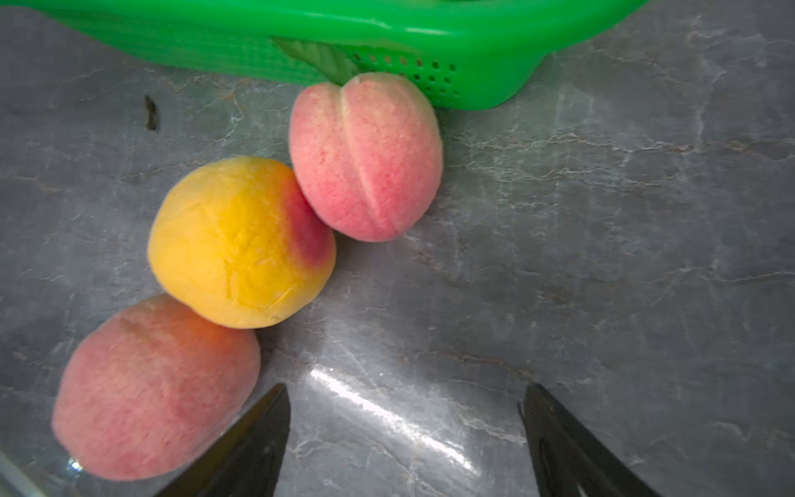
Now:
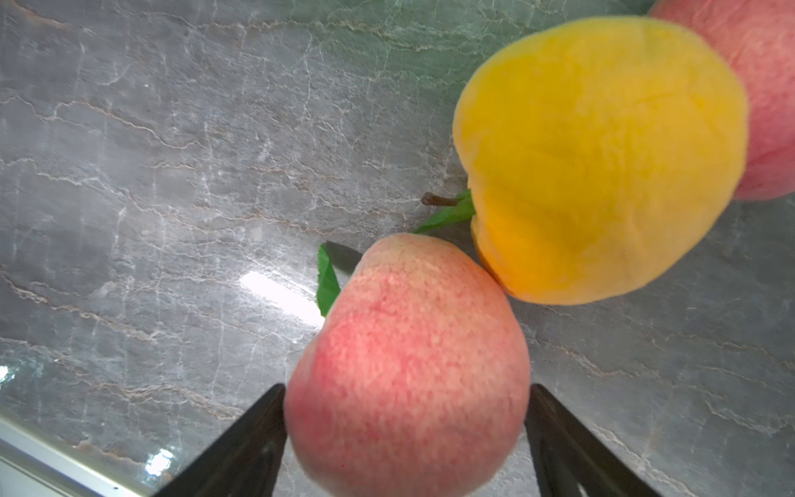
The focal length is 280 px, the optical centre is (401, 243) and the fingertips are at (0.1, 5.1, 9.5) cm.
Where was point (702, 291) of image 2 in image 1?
[439, 313]
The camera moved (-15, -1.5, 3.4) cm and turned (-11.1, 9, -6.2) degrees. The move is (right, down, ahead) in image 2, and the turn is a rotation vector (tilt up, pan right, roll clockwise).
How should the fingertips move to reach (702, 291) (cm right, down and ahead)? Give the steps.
In image 1: (439, 313)
Lens distortion: small
Corrected for the turn = (439, 313) rotated by (11.1, -9, 6.2) degrees = (390, 258)
Parallax in x = 390 - 702 = -312 px
Pixels from centre = 390 - 401 = -11 px
Depth = (focal length · move right - pixels from centre · move ahead) / parallax = (280 · (-15) - (-11) · 3.4) / (-312) = (-4200 - (-37.4)) / (-312) = -4162.6 / (-312) = 13.3 cm
Right of the camera = (x - centre x) · depth / focal length = (702 - 401) · 13.3 / 280 = 14.3 cm
Down from the camera = (y - centre y) · depth / focal length = (291 - 243) · 13.3 / 280 = 2.3 cm
From the fingertips = (right, down, depth) - fingertips = (14.3, 2.3, 13.3) - (0.1, 5.1, 9.5) = (14.2, -2.8, 3.8) cm
If I closed now, would that point be between the fingertips? no
